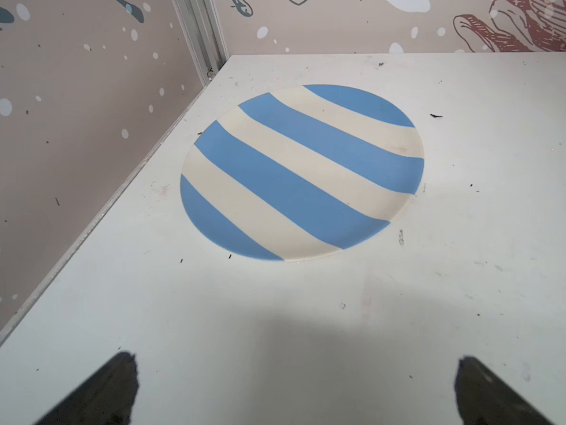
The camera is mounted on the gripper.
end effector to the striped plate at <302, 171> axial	7.0 inches.
